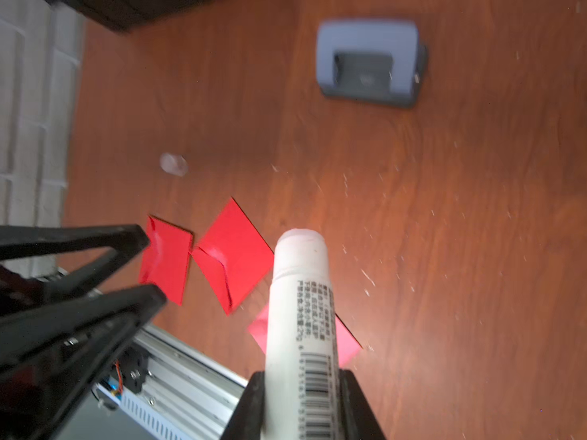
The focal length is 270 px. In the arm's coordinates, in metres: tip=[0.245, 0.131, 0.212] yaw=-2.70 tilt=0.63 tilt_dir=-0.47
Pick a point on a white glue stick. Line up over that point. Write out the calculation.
White glue stick: at (301, 434)
Going straight down, the gripper lands at: (307, 387)
Gap right in the picture ≈ 0.008 m, ignoring height (the point only appears left of the landing spot because of the viewpoint)
Gap up in the picture ≈ 0.002 m
Picture right, in the arm's axes = (cos(yaw), sin(yaw)) = (cos(-2.70), sin(-2.70)) = (-0.904, -0.427)
Picture up, in the arm's axes = (-sin(yaw), cos(yaw)) = (0.427, -0.904)
Move = gap right × picture right + gap up × picture up = 0.008 × (-0.904, -0.427) + 0.002 × (0.427, -0.904) = (-0.006, -0.005) m
Goal = tip + move = (0.245, 0.131) + (-0.006, -0.005) = (0.239, 0.126) m
Length of the move = √((-0.006)² + (-0.005)²) = 0.008 m
Lined up before the move (within 0.02 m)? 0.008 < 0.02, so yes
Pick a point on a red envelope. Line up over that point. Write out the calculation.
Red envelope: at (232, 255)
Going straight down, the gripper lands at: (307, 387)
Gap right in the picture ≈ -0.202 m
Gap up in the picture ≈ 0.030 m
Picture right, in the arm's axes = (cos(yaw), sin(yaw)) = (cos(-2.70), sin(-2.70)) = (-0.904, -0.427)
Picture up, in the arm's axes = (-sin(yaw), cos(yaw)) = (0.427, -0.904)
Move = gap right × picture right + gap up × picture up = -0.202 × (-0.904, -0.427) + 0.030 × (0.427, -0.904) = (0.195, 0.059) m
Goal = tip + move = (0.245, 0.131) + (0.195, 0.059) = (0.440, 0.190) m
Length of the move = √(0.195² + 0.059²) = 0.204 m
Lined up before the move (within 0.02 m)? 0.204 ≥ 0.02, so no
